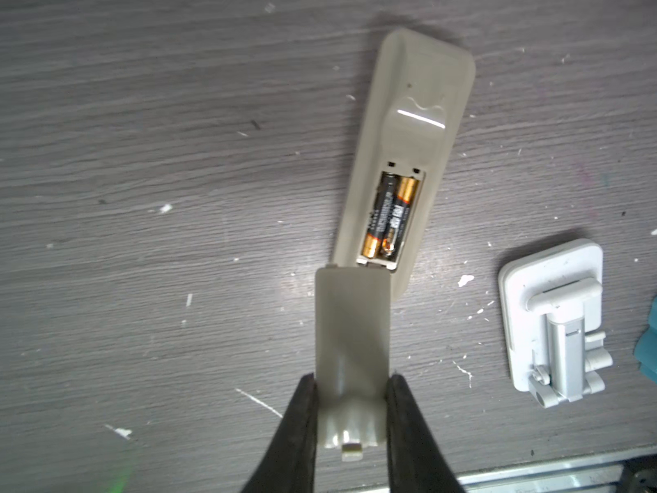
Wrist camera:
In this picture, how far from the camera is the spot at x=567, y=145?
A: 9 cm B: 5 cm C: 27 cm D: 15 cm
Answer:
D: 15 cm
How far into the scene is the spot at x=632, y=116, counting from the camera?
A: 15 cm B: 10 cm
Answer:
A: 15 cm
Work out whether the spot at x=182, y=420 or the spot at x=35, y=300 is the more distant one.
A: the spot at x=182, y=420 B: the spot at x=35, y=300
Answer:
A: the spot at x=182, y=420
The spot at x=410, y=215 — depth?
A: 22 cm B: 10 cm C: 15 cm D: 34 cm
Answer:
C: 15 cm
